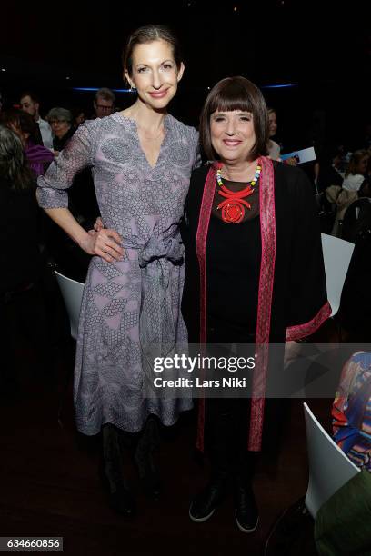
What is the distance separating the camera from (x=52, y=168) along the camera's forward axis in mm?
1430

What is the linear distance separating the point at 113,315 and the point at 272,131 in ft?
10.2

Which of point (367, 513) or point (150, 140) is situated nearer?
point (367, 513)

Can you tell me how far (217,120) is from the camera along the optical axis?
131 centimetres

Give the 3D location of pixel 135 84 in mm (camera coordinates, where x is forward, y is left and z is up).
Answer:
(1333, 150, 575)

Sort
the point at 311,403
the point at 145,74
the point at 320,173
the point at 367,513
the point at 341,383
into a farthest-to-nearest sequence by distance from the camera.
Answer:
the point at 320,173 → the point at 311,403 → the point at 145,74 → the point at 341,383 → the point at 367,513

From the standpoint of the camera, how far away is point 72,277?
2.54 meters

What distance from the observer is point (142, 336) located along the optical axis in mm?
1563

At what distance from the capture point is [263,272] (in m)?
1.37

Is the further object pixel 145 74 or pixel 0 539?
pixel 0 539

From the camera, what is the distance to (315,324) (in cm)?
149

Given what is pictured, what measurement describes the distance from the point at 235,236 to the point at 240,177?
0.19 metres

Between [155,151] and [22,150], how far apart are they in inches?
44.8

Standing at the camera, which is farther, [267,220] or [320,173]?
[320,173]

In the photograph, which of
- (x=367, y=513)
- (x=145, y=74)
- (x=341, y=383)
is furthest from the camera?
(x=145, y=74)

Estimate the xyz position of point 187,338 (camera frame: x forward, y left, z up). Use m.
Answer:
(1.67, -0.01, -0.23)

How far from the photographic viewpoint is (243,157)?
1.33 meters

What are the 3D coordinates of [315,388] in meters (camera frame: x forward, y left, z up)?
(2.49, -0.72, -0.62)

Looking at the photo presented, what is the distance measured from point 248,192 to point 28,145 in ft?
7.56

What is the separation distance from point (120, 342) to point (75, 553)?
29.4 inches

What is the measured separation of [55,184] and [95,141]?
0.66ft

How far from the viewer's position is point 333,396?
7.98 ft

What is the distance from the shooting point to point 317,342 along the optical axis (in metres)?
2.97
